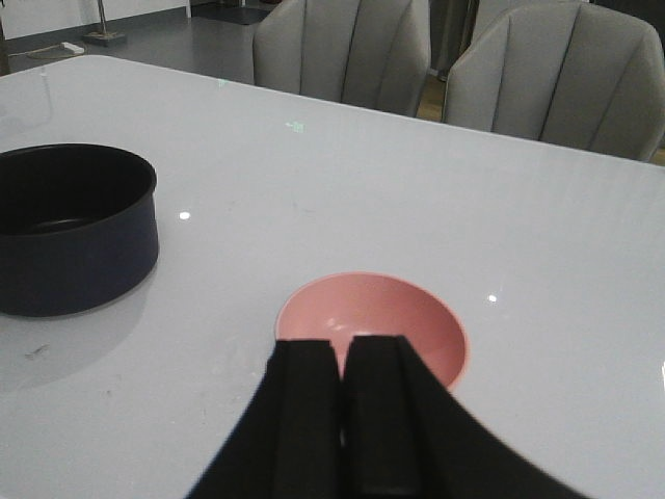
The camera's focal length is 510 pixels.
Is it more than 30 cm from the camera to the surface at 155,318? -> yes
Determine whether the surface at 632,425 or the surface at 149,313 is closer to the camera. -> the surface at 632,425
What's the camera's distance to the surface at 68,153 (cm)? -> about 50.2 cm
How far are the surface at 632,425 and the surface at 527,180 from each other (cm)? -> about 40.6 cm
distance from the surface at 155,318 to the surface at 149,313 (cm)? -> about 1.0 cm
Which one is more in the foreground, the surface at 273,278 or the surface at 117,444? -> the surface at 117,444
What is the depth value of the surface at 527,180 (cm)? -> about 71.4 cm
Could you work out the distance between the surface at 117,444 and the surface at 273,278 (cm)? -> about 19.9 cm
